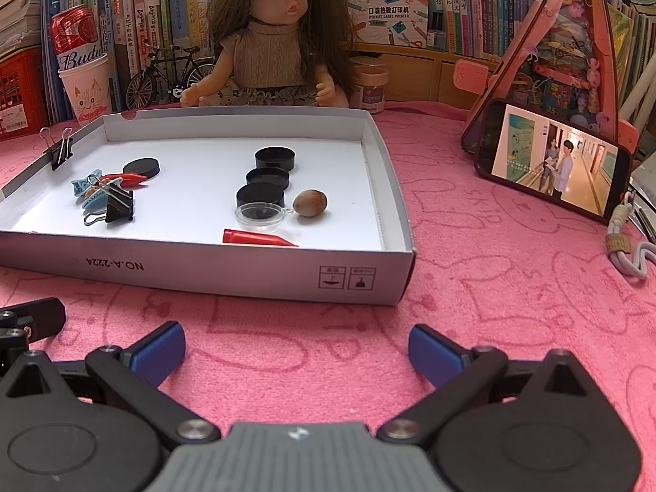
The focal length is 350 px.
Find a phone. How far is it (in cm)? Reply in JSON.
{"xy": [552, 160], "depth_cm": 26.6}
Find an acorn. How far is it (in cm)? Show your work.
Position in the image: (310, 203)
Opposite edges: (293, 203), (327, 203)
Apparent size = 327 - 293 = 34 px
Real size ≈ 2.3 cm
Distance from the camera = focal length * real size / apparent size = 350 * 2.3 / 34 = 23.7 cm
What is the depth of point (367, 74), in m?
0.406
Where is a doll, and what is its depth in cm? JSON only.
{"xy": [279, 22], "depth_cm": 34.9}
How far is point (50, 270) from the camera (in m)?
0.183
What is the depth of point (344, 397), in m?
0.138
